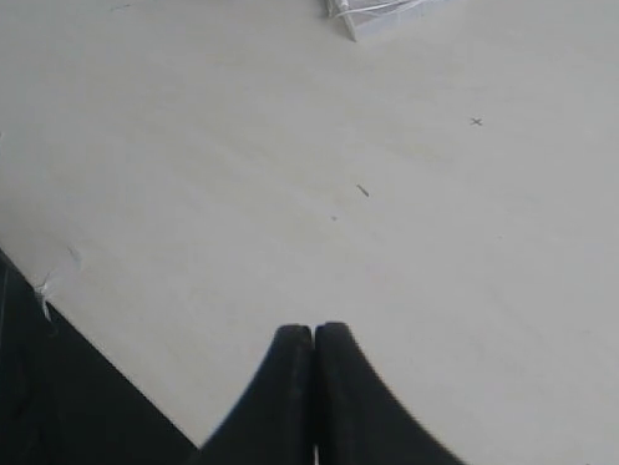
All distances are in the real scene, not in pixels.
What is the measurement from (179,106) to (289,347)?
19.75 inches

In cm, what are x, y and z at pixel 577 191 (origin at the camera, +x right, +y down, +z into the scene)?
(19.1, -3.0, 44.3)

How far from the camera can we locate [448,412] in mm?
389

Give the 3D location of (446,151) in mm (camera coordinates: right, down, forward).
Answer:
(108, -64, 483)

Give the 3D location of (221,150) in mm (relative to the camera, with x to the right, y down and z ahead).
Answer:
(-78, -72, 535)

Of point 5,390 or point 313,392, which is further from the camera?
point 5,390

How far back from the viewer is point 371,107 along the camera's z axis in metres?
0.521

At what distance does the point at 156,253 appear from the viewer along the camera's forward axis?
496 millimetres

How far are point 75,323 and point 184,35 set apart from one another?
31.1 cm

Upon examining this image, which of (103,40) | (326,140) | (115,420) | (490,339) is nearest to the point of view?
(490,339)

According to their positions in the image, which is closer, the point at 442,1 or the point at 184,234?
the point at 184,234

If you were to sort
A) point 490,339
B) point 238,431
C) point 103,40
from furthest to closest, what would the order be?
point 103,40 → point 490,339 → point 238,431

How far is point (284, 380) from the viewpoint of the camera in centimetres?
9.4

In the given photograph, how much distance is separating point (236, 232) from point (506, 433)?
240mm

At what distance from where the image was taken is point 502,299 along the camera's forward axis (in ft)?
1.364

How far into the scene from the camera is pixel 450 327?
414 mm

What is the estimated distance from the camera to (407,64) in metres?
0.537

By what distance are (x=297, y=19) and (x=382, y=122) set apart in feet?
0.537

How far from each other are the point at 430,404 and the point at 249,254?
0.566ft

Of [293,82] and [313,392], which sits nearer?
[313,392]

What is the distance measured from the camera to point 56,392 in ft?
1.647

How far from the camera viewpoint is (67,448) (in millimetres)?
496

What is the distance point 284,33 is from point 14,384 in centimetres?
39.4
